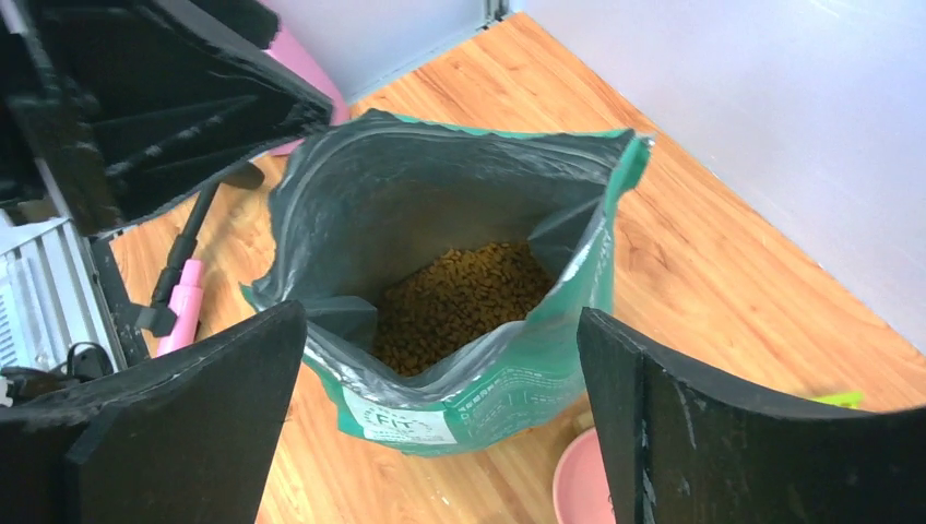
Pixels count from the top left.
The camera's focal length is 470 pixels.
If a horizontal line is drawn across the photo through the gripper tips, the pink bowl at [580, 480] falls below it.
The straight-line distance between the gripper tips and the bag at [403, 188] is 10.5 cm.
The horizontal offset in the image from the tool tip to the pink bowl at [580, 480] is 12.1 cm to the right.
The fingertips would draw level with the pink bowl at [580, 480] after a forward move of 3.9 cm.
